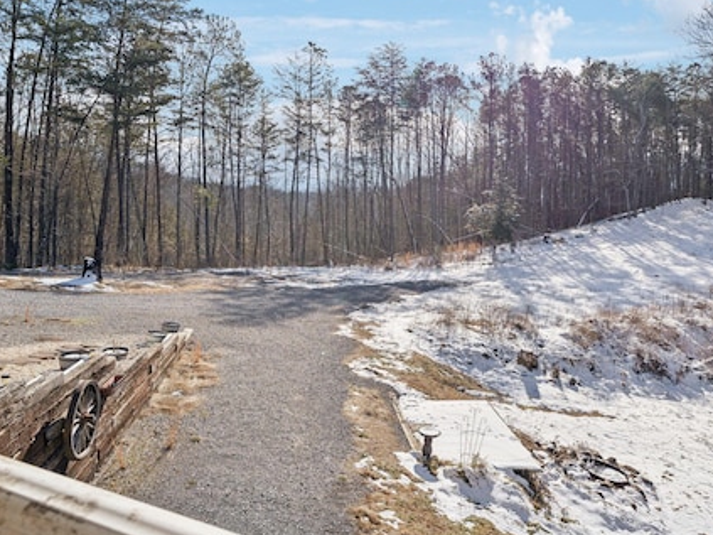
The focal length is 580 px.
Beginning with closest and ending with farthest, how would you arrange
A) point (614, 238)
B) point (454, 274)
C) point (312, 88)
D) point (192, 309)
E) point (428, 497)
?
point (428, 497), point (192, 309), point (454, 274), point (614, 238), point (312, 88)

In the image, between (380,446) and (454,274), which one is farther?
(454,274)

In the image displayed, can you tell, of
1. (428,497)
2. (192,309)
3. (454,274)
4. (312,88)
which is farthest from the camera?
(312,88)

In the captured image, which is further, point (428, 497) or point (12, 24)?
point (12, 24)

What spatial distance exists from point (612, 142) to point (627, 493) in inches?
983

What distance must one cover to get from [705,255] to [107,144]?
64.0 feet

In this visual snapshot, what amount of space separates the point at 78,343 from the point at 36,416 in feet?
13.2

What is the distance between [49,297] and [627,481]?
34.3 ft

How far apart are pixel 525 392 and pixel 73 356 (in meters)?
5.78

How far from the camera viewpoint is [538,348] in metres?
9.29

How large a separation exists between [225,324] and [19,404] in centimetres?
611

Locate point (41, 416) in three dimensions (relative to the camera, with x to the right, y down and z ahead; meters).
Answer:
(-2.00, 0.93, 3.73)

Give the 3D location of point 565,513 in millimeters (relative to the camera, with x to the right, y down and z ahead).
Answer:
(1725, 2020, 4875)

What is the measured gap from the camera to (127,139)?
19.2 meters

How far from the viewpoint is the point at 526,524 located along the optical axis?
4521mm

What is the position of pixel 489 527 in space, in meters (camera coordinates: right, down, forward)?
(0.96, 1.86, 4.26)

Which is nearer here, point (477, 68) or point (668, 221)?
point (668, 221)

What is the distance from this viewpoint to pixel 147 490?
13.6ft

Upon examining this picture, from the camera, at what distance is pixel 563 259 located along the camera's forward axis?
16.4 m

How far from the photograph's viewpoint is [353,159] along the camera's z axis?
25.7 meters

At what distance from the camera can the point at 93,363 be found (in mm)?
4562

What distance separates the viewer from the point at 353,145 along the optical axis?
25.4 metres

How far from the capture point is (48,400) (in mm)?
3797
